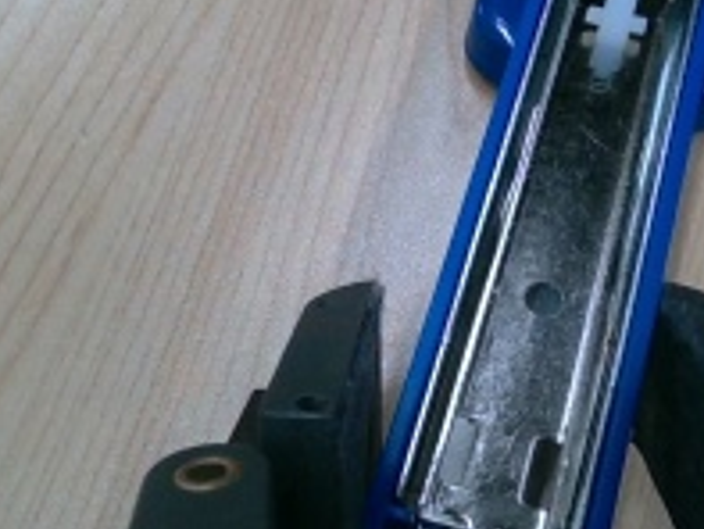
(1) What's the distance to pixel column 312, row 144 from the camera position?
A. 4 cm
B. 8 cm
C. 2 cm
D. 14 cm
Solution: D
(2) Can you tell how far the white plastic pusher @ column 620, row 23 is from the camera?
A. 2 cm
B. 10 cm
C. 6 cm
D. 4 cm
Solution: B
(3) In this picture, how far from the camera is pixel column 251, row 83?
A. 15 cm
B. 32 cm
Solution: A
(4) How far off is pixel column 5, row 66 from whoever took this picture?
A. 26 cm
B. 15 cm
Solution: B
